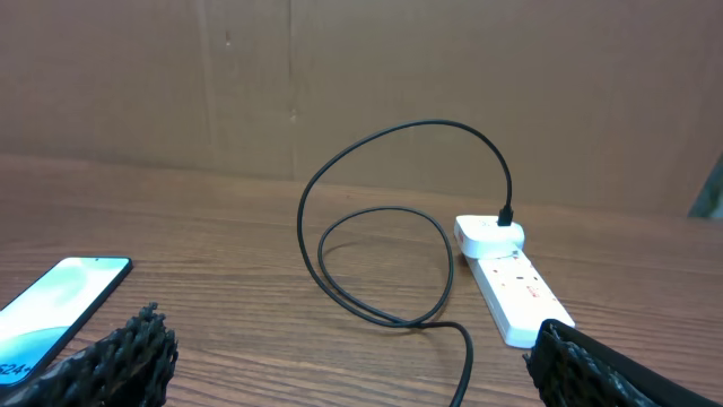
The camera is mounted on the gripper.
- Out of pixel (391,32) and pixel (514,380), which one is the farther away?
= pixel (391,32)
- is pixel (28,354) behind pixel (562,363) depth-wise
Answer yes or no.
= yes
- Tell me the distance between the camera and pixel (123,169). Report lengths in centimetres.
= 65.1
- nearer the camera? pixel (345,248) or pixel (75,362)
= pixel (75,362)
